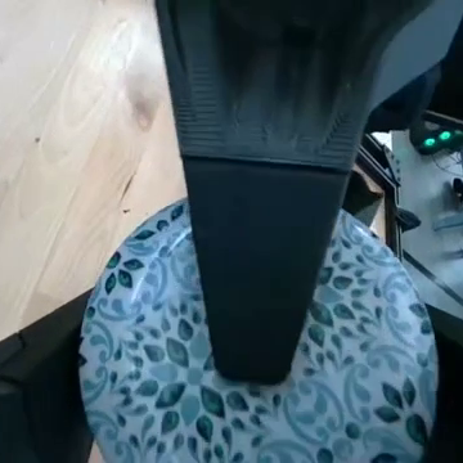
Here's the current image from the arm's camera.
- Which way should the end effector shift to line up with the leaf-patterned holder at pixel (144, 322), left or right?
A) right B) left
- B)
